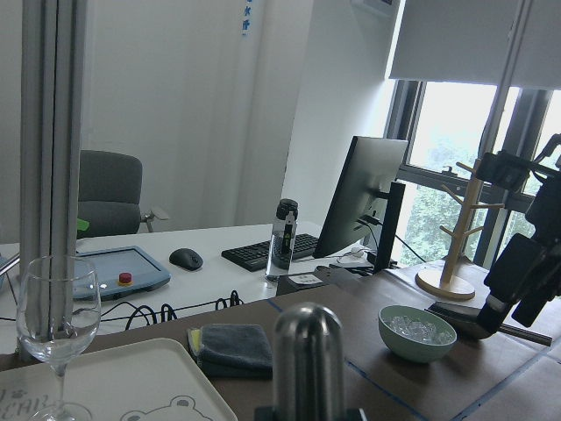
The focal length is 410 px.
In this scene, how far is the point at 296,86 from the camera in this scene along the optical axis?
2.332 meters

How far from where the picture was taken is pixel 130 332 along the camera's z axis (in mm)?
654

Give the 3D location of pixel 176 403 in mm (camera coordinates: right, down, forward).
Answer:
(-133, 242, 518)

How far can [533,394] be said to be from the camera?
2.178ft

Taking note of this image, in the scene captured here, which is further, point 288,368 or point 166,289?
point 166,289

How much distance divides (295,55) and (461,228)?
163.6 centimetres

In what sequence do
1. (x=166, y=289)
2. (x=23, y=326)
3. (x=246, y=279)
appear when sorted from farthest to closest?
1. (x=246, y=279)
2. (x=166, y=289)
3. (x=23, y=326)

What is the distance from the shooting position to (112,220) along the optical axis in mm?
2044

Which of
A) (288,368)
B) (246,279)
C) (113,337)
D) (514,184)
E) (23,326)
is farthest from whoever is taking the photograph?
(246,279)

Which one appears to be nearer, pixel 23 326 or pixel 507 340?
pixel 23 326

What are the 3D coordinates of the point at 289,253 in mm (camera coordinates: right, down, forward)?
(25, 117, 1159)

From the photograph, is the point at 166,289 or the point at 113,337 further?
the point at 166,289

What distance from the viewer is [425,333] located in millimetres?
729

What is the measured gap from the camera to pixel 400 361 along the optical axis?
2.279 feet

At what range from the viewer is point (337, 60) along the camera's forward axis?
2.446 meters

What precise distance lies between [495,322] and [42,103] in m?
0.552

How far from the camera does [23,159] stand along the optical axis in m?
0.487

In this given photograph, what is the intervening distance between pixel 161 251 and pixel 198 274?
192 mm

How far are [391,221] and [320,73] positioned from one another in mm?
1495

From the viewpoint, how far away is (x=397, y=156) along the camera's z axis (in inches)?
50.38

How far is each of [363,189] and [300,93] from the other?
55.02 inches

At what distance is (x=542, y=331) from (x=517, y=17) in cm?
86.0

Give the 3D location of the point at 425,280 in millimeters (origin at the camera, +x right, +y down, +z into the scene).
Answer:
(377, 175, 1063)
